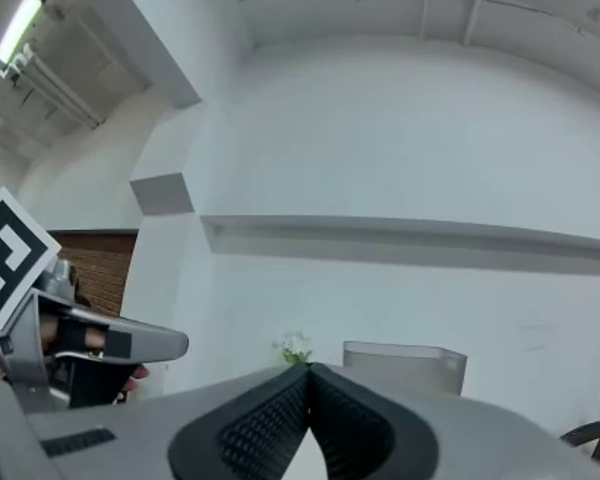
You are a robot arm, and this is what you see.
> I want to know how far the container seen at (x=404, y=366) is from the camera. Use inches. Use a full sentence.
The range from the camera to the container seen at (x=404, y=366) is 19 inches.
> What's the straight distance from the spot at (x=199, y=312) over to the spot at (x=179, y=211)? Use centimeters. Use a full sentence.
The distance separating the spot at (x=199, y=312) and the spot at (x=179, y=211) is roughly 53 centimeters.
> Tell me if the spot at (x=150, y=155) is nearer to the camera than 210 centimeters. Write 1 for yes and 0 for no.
1
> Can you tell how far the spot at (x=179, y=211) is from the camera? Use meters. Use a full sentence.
From the lens, the spot at (x=179, y=211) is about 1.07 meters away.
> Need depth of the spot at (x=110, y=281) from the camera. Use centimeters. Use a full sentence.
Relative to the camera, the spot at (x=110, y=281) sits at a depth of 130 centimeters.
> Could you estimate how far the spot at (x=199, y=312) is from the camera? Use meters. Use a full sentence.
Measured from the camera, the spot at (x=199, y=312) is 1.02 meters away.
